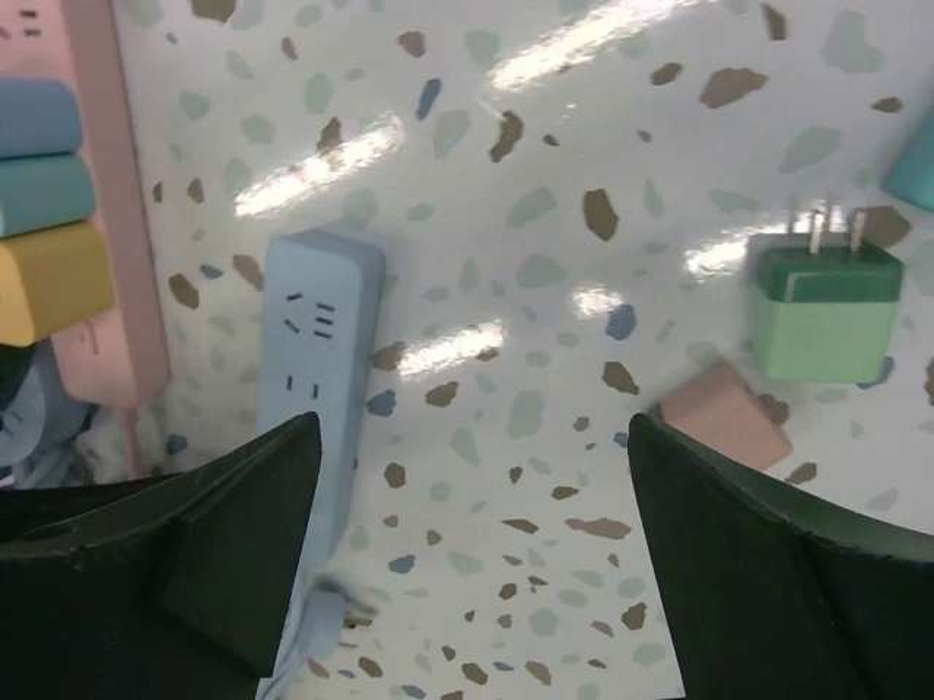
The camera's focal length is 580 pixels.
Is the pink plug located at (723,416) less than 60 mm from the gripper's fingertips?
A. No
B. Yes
A. No
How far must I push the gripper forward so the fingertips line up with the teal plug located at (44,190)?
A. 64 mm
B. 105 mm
B. 105 mm
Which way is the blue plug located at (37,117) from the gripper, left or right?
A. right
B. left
B. left
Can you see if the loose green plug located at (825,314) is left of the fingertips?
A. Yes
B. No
B. No
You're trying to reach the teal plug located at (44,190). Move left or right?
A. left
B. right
A. left
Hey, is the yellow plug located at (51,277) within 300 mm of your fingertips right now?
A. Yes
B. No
A. Yes
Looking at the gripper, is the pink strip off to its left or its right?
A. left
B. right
A. left
